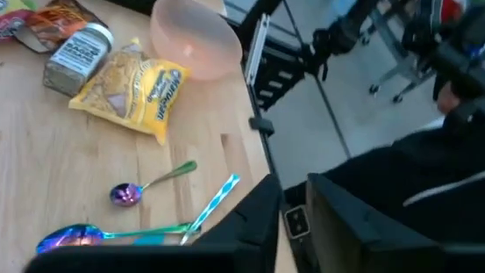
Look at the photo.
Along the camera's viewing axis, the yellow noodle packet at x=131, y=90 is 0.377 meters out.
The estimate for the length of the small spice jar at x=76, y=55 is 0.117 meters.
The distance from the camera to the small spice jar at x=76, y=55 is 0.358 meters.
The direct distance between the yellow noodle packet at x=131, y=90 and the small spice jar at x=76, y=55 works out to 0.077 meters.
